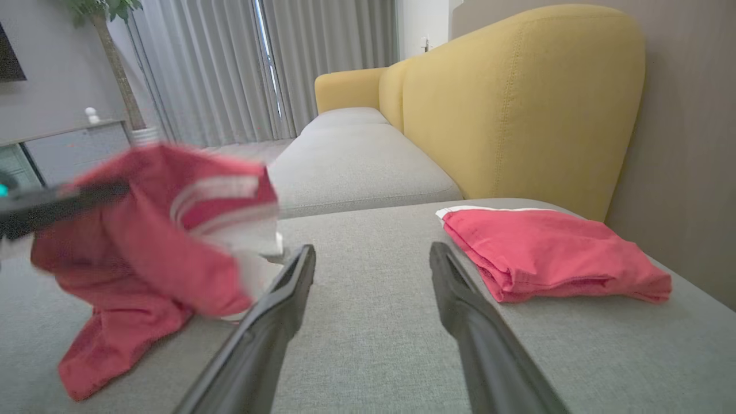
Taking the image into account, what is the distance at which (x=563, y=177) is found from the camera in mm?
576

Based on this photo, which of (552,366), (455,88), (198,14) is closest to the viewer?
(552,366)

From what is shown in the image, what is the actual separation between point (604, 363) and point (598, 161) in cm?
53.0

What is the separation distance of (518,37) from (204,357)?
2.174 ft

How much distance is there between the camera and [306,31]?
10.160 feet

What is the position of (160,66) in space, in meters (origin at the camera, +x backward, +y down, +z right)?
(-3.172, -1.887, -2.396)

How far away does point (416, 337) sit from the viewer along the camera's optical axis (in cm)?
22.7

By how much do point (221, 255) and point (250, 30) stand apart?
3779 mm

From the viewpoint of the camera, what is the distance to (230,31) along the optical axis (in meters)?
3.065

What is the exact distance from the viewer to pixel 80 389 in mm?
193

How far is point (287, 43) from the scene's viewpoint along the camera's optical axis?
10.302 ft

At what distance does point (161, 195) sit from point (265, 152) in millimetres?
2960

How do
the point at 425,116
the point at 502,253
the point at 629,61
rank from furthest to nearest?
the point at 425,116 → the point at 629,61 → the point at 502,253

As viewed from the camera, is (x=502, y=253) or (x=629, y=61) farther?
(x=629, y=61)

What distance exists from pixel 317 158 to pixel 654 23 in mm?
801

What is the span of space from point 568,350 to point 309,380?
194 mm

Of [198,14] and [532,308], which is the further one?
[198,14]

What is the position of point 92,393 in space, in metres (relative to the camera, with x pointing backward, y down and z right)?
(-0.201, 0.123, -0.207)

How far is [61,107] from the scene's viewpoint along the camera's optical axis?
7.191ft

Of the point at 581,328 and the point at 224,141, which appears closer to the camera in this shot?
the point at 581,328

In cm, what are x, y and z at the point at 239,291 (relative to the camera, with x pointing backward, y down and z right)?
(-24.6, 5.4, -11.2)

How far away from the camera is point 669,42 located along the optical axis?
18.63 inches

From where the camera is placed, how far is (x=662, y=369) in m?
0.190
